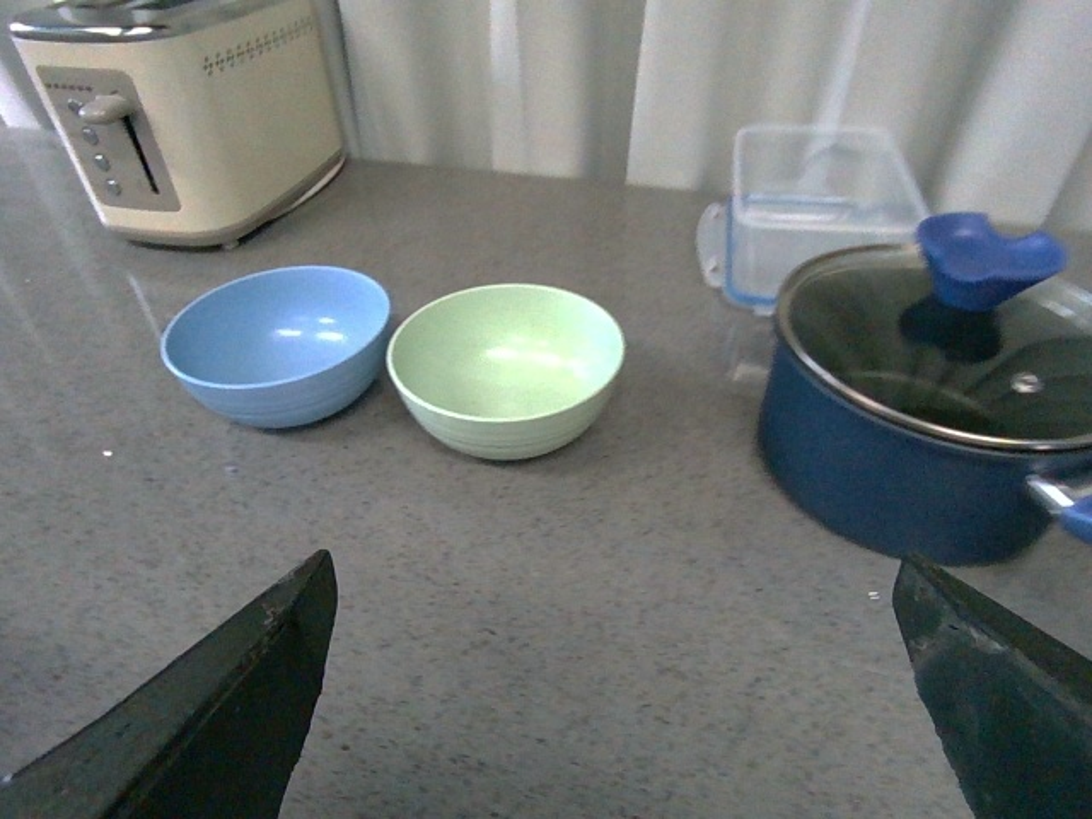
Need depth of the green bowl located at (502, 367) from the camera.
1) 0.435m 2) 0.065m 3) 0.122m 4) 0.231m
1) 0.435m
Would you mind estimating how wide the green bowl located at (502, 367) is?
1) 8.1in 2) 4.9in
2) 4.9in
